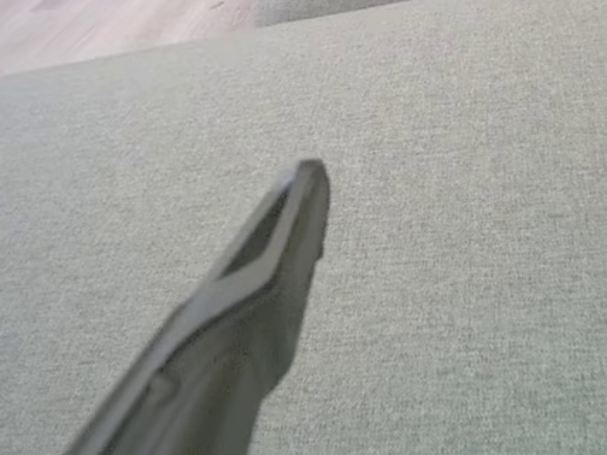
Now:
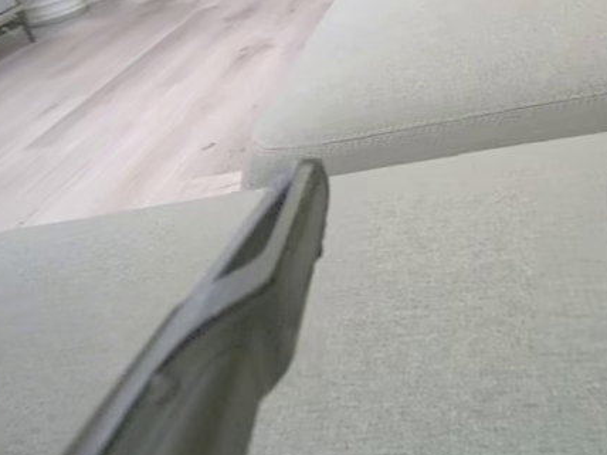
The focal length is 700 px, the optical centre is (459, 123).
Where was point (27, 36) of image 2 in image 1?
out of view
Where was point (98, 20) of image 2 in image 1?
out of view
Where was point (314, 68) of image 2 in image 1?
out of view
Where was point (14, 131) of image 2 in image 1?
out of view
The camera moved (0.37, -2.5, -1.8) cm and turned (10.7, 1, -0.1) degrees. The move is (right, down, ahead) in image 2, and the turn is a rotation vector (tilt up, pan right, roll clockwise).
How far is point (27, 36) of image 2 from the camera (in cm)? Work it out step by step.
Same point in image 1: out of view, so can't triangulate
Estimated depth ~ 300.2 cm
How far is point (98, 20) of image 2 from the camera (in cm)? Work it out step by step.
Same point in image 1: out of view, so can't triangulate
Estimated depth ~ 299.0 cm
